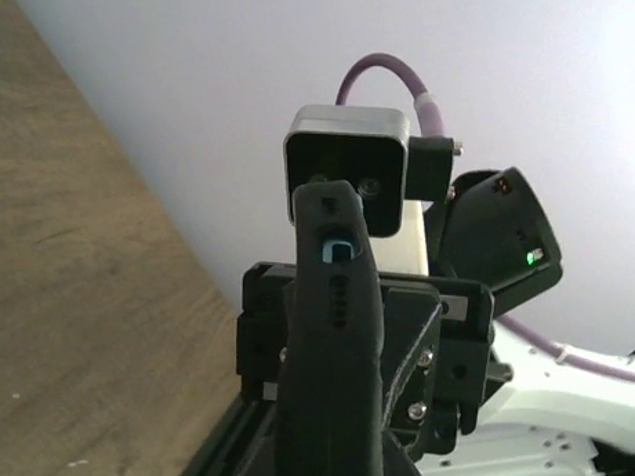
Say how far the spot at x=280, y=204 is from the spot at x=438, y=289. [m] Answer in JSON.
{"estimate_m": 0.540}

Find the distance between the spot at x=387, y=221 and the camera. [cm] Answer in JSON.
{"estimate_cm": 20.2}

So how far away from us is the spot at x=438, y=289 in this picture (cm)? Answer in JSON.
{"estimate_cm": 21.6}

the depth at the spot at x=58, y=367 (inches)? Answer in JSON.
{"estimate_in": 17.3}

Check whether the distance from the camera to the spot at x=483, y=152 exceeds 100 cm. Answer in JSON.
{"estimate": false}

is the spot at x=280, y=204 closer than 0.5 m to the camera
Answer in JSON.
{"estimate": false}

